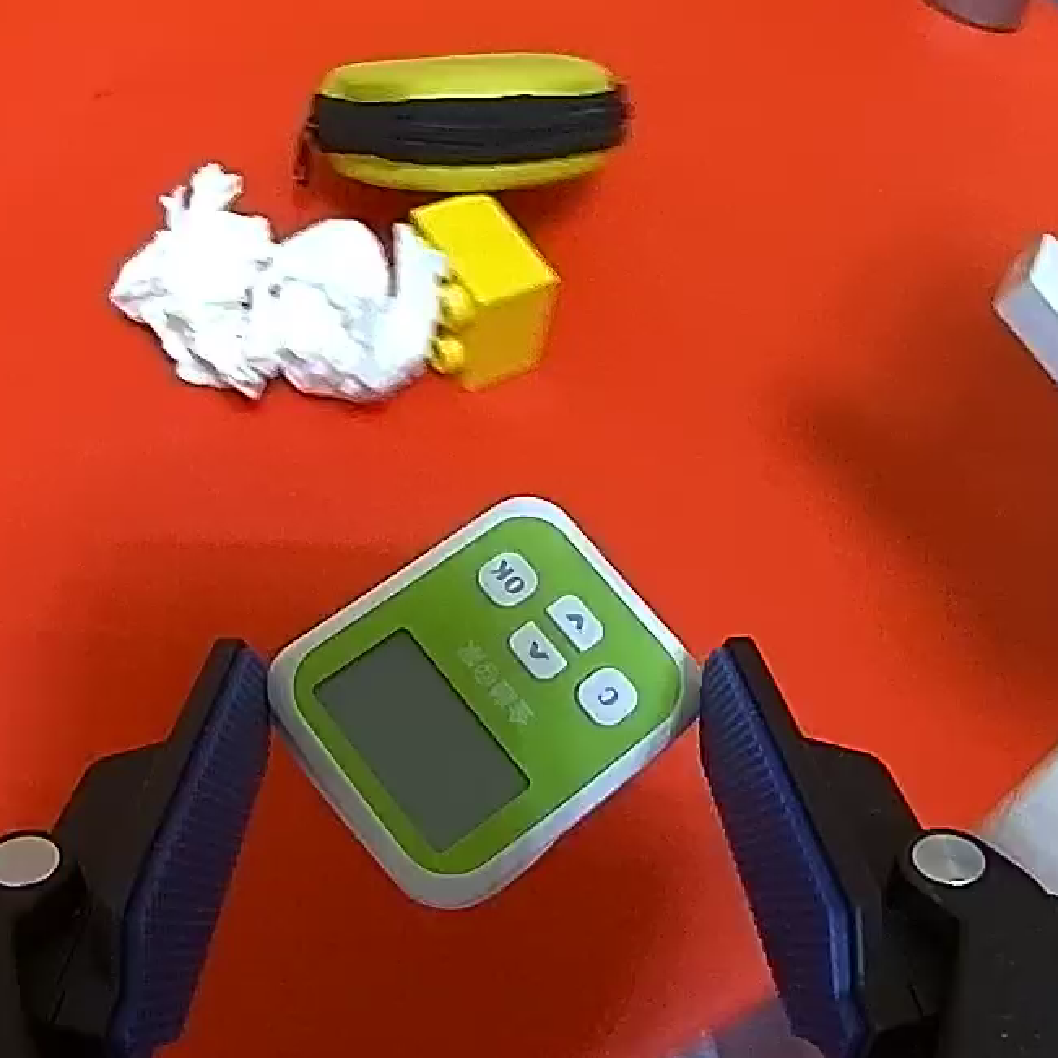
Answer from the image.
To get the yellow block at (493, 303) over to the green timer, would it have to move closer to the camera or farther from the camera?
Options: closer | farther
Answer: closer
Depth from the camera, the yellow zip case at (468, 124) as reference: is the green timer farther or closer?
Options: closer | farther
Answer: closer
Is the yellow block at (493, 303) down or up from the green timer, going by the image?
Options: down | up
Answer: up
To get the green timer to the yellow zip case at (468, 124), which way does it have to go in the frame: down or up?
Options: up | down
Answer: up
